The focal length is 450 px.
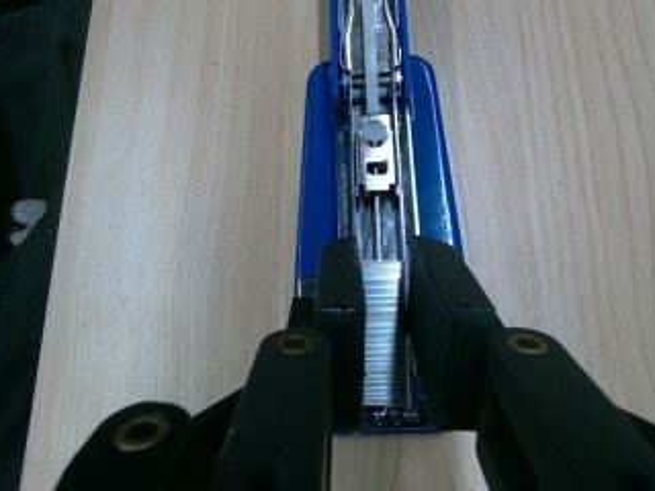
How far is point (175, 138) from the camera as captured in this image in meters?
0.180

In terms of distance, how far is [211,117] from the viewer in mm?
181

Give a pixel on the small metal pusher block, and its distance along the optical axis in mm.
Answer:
(377, 154), 135 mm

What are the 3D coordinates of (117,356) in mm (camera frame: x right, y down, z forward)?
(-74, 40, 160)

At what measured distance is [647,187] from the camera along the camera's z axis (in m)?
0.154

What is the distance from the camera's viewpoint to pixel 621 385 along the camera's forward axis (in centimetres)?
13.9

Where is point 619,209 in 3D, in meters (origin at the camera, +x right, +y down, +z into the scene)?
(0.104, -0.013, 0.153)

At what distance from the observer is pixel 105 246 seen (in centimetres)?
17.2

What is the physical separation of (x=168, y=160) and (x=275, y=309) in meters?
0.074

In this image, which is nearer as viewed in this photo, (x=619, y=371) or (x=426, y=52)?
(x=619, y=371)

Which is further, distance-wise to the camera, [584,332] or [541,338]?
[584,332]

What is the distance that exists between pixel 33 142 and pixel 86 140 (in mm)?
110

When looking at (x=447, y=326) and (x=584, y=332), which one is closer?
(x=447, y=326)

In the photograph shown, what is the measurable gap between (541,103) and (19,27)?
31.4 cm

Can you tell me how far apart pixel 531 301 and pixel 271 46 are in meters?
0.143

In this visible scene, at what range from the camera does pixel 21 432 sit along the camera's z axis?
0.229 meters

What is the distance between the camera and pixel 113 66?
192 millimetres

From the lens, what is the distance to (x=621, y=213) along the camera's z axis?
0.153m
